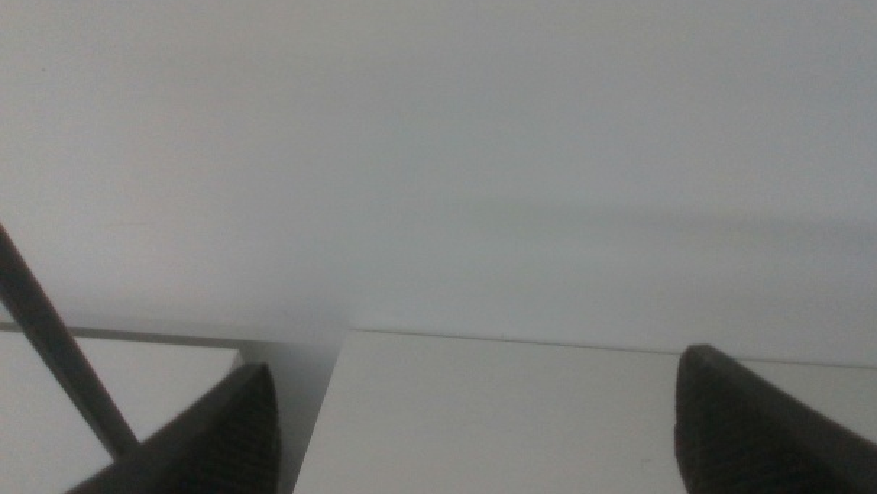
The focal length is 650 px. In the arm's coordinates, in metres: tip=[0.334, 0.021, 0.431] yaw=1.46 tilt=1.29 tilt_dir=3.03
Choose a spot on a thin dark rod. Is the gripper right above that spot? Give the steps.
Thin dark rod: at (58, 355)
Spot straight below the gripper: below the image
Gap right in the image ≈ -0.227 m
Gap up in the image ≈ 0.170 m
Image right, in the arm's axes = (cos(yaw), sin(yaw)) = (cos(1.46), sin(1.46)) = (0.111, 0.994)
Image up, in the arm's axes = (-sin(yaw), cos(yaw)) = (-0.994, 0.111)
Move = gap right × image right + gap up × image up = -0.227 × (0.111, 0.994) + 0.170 × (-0.994, 0.111) = (-0.194, -0.207) m
New position = tip + move = (0.334, 0.021) + (-0.194, -0.207) = (0.140, -0.186) m
Distance to move = √((-0.194)² + (-0.207)²) = 0.284 m
Lined up (within 0.02 m)? 0.284 ≥ 0.02, so no
